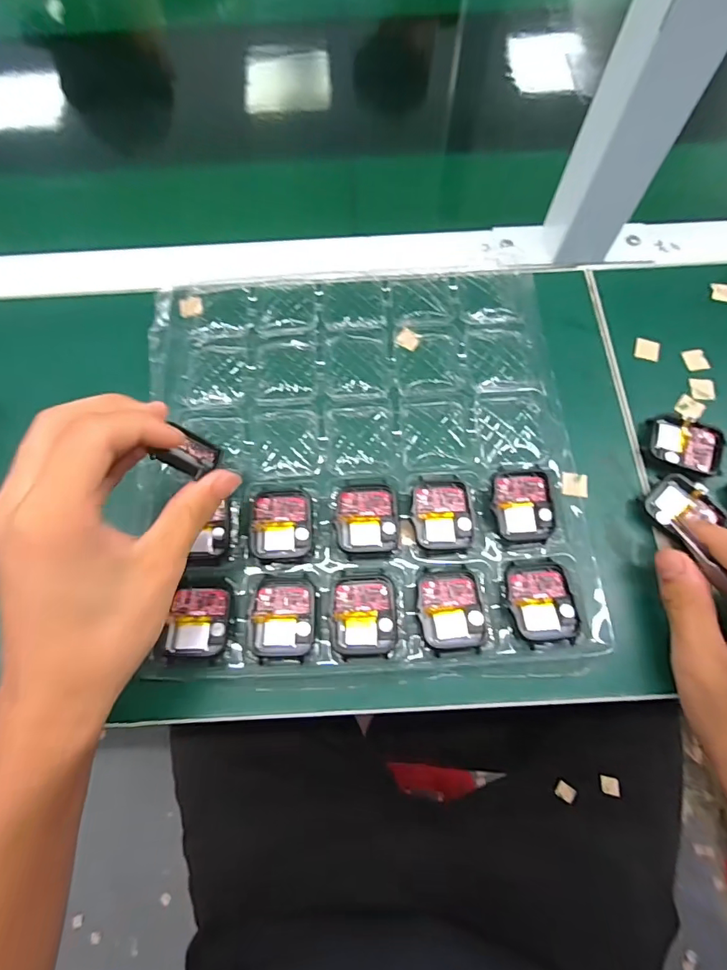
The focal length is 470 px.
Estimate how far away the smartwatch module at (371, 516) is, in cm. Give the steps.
Edges: (370, 487), (370, 554)
Real size ≈ 4.1 cm
Apparent size = 554 - 487 = 67 px
Depth = focal length · real size / apparent size = 470 · 4.1 / 67 = 28.8 cm
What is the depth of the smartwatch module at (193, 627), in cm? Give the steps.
Edges: (197, 587), (197, 658)
Real size ≈ 4.0 cm
Apparent size = 658 - 587 = 71 px
Depth = focal length · real size / apparent size = 470 · 4.0 / 71 = 26.5 cm
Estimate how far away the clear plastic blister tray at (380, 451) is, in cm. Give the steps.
Edges: (163, 638), (612, 635)
Real size ≈ 28.9 cm
Apparent size = √((612 - 163)² + (638 - 635)²) = 449 px
Depth = focal length · real size / apparent size = 470 · 28.9 / 449 = 30.3 cm
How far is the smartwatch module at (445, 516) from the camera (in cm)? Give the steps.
Edges: (441, 481), (441, 550)
Real size ≈ 4.3 cm
Apparent size = 550 - 481 = 69 px
Depth = focal length · real size / apparent size = 470 · 4.3 / 69 = 29.3 cm
